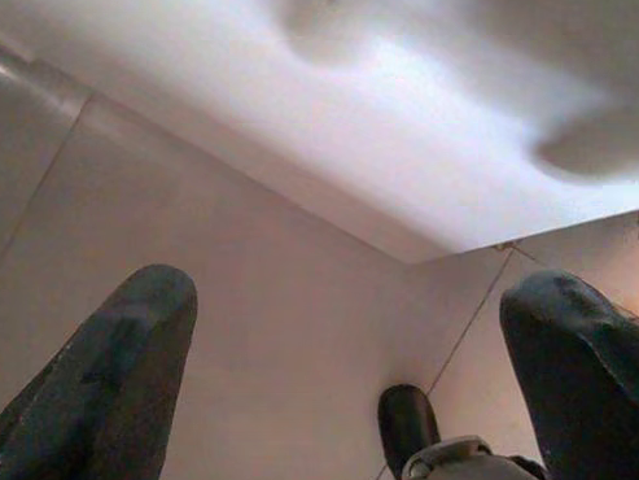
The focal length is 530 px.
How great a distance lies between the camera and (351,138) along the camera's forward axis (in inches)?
8.97

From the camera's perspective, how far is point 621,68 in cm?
9.7

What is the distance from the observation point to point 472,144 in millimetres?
163

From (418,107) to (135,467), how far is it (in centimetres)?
12.5

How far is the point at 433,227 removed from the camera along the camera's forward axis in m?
0.314

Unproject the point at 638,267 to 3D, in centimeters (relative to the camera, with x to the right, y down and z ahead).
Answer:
(36.7, 3.2, 60.7)

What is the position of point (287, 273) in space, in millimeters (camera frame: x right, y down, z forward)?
(-40, 40, 631)

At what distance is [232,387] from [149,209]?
241 mm

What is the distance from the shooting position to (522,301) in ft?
0.316

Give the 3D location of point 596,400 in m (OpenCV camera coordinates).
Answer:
(0.039, 0.022, 0.073)

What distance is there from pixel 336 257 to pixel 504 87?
50.9 centimetres

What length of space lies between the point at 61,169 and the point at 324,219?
0.342 meters

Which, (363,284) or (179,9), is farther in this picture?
(363,284)

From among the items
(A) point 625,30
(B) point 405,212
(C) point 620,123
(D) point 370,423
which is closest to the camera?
(A) point 625,30

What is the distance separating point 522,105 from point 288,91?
0.112 meters

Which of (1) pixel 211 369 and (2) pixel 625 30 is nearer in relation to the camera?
(2) pixel 625 30

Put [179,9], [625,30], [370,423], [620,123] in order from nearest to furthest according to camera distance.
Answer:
[625,30], [620,123], [179,9], [370,423]

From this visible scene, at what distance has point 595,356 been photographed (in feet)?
0.238

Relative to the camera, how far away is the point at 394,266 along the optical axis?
625mm

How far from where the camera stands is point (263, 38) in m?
0.173

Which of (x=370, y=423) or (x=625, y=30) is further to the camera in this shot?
(x=370, y=423)

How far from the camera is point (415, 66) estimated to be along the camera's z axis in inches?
5.39

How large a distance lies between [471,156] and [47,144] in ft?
2.120
